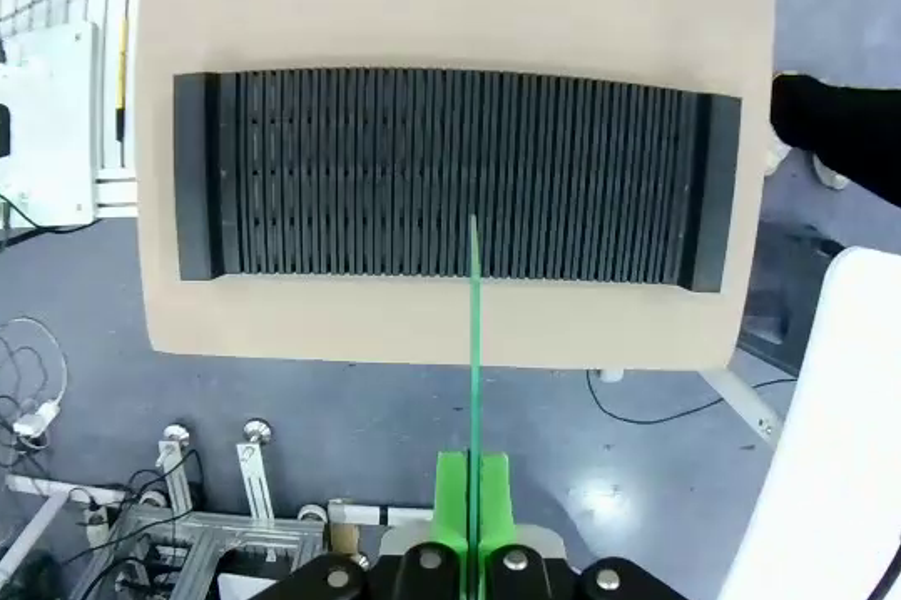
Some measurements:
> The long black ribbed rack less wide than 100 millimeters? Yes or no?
No.
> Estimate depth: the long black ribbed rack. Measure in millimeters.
482 millimeters.
